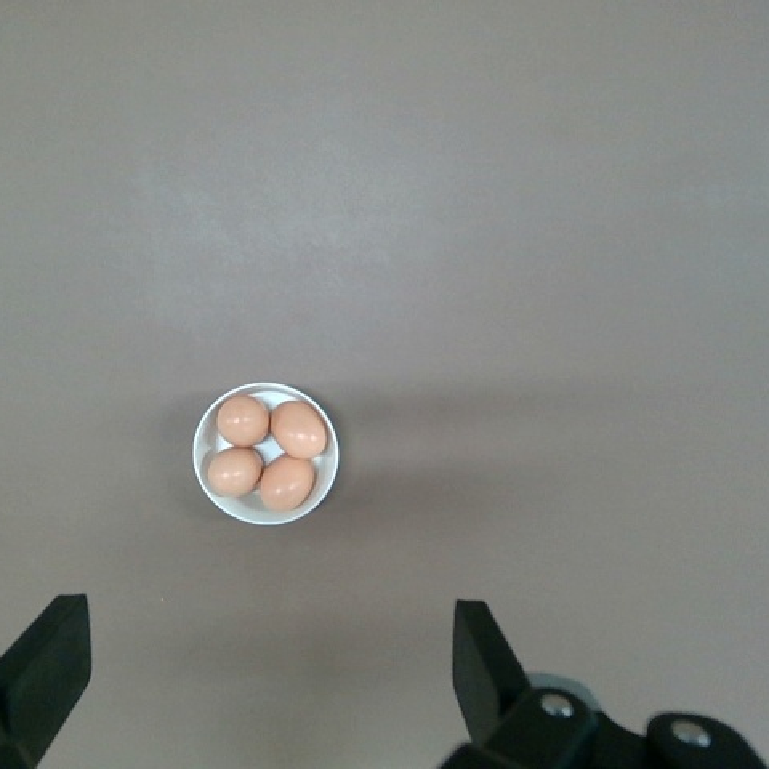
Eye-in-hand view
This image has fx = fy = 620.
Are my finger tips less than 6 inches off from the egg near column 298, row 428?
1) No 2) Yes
1
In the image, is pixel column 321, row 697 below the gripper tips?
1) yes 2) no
1
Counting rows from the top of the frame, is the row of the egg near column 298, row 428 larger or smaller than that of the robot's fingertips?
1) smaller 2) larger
1
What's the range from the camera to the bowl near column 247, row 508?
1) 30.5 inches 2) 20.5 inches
2
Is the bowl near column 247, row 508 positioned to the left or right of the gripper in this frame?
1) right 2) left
2
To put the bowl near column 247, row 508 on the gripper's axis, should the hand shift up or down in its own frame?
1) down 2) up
1
